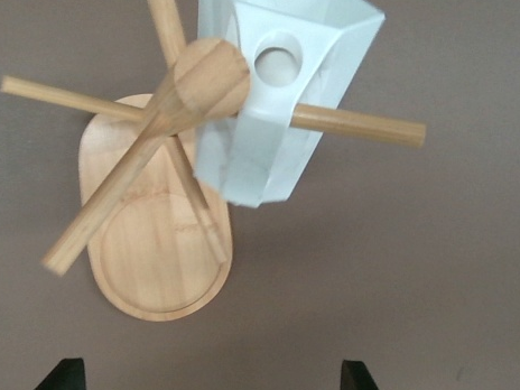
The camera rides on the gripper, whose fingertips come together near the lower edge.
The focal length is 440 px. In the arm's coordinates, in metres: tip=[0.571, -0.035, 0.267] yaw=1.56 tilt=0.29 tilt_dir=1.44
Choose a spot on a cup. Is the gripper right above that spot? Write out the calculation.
Cup: at (271, 72)
Where the gripper would land: (150, 254)
Offset right in the image: about 0.026 m
Offset up in the image: about 0.116 m
Image right, in the arm's axes = (cos(yaw), sin(yaw)) = (cos(1.56), sin(1.56)) = (0.011, 1.000)
Image up, in the arm's axes = (-sin(yaw), cos(yaw)) = (-1.000, 0.011)
Move = offset right * image right + offset up * image up = 0.026 * (0.011, 1.000) + 0.116 * (-1.000, 0.011) = (-0.116, 0.027) m
New position = tip + move = (0.571, -0.035) + (-0.116, 0.027) = (0.455, -0.008) m
Distance to move = sqrt((-0.116)^2 + 0.027^2) = 0.119 m
Lined up (within 0.02 m)? 0.119 >= 0.02, so no
